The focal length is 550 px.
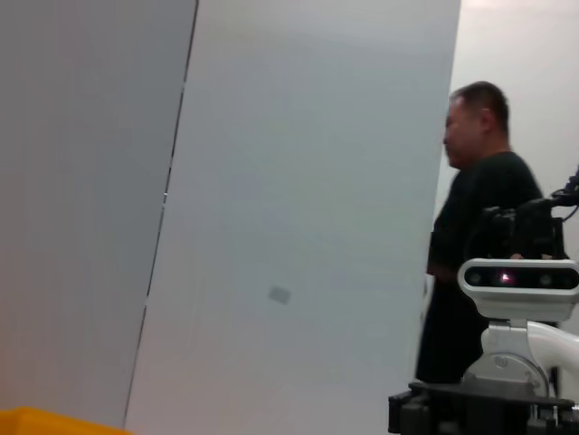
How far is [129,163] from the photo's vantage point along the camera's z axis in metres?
0.71

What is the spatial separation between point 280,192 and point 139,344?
0.29 m

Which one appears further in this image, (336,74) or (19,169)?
(336,74)

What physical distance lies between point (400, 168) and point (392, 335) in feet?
0.77

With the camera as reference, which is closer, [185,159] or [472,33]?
[185,159]

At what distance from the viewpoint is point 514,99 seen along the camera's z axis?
1778 mm

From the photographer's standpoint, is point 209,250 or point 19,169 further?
point 209,250

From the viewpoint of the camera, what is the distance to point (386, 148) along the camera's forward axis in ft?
2.58

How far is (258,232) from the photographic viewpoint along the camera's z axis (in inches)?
31.00

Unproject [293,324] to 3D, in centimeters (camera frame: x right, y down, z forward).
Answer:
(1.4, 14.6, 76.6)

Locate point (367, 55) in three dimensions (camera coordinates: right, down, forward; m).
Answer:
(0.123, -0.239, 0.807)

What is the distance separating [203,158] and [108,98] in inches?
7.58

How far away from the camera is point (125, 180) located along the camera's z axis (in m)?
0.70

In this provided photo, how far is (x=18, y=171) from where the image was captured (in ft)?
1.70

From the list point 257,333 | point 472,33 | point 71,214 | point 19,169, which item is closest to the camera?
point 19,169

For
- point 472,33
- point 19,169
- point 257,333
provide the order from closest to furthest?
point 19,169 < point 257,333 < point 472,33

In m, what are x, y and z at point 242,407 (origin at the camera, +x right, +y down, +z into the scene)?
(-0.055, 0.256, 0.759)

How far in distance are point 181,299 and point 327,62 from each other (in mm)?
404

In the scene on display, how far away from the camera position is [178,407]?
0.77m

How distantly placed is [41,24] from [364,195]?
0.45 meters

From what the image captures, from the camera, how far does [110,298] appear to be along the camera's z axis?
0.70 metres

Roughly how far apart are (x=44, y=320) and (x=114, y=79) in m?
0.28

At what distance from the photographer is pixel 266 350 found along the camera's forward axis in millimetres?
765
